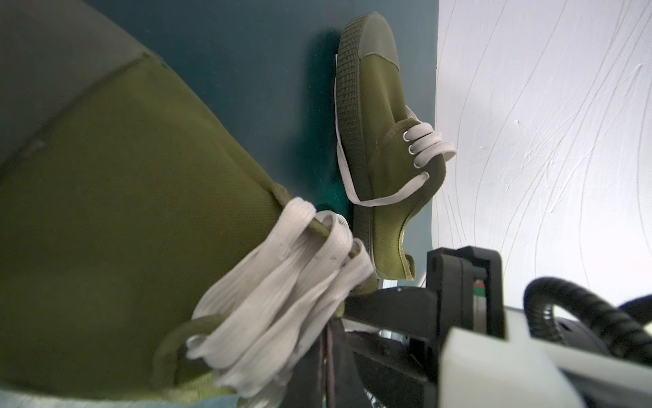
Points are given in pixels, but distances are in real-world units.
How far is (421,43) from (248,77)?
40.2 centimetres

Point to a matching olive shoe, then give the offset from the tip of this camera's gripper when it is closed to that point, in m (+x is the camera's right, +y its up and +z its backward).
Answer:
(381, 141), offset (0.051, 0.097, -0.107)

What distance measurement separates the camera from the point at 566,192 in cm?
46.2

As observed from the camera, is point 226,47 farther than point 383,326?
Yes

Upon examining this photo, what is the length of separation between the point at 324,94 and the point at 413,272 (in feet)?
0.645

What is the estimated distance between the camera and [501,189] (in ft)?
1.733

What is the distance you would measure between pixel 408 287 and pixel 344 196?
157 mm

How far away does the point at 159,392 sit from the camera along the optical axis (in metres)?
0.084

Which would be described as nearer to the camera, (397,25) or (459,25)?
(397,25)

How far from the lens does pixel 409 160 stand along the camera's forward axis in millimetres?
199

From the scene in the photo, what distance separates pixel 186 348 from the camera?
0.082m

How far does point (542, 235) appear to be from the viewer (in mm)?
503

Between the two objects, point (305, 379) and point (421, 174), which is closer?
point (305, 379)

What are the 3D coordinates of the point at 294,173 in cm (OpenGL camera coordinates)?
(-2.3, 1.9, -18.8)

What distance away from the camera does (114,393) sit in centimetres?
8.6

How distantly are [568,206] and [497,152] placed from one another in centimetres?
16.1

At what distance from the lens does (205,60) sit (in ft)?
0.413

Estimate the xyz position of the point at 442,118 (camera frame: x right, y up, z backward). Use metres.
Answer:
(0.296, 0.183, -0.565)
